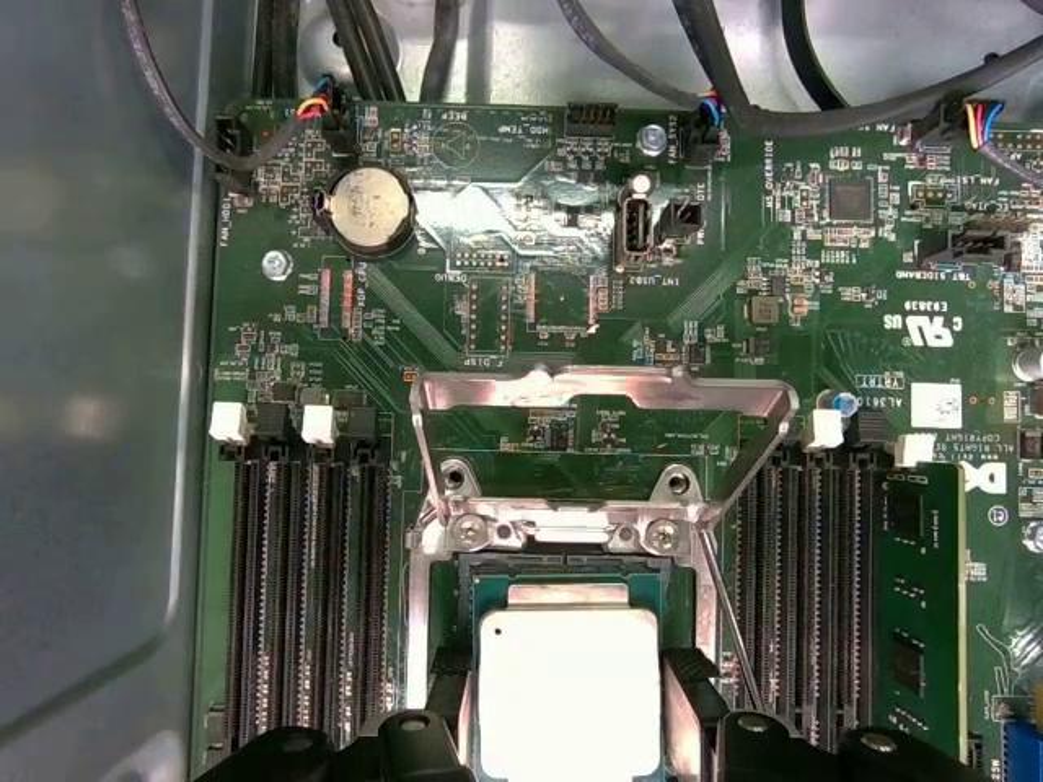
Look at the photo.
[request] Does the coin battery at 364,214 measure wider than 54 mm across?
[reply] no
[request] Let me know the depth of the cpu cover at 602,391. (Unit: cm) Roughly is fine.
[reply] 16
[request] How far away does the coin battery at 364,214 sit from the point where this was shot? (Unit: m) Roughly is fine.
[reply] 0.16
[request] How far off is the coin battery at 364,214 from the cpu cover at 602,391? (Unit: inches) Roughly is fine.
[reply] 3
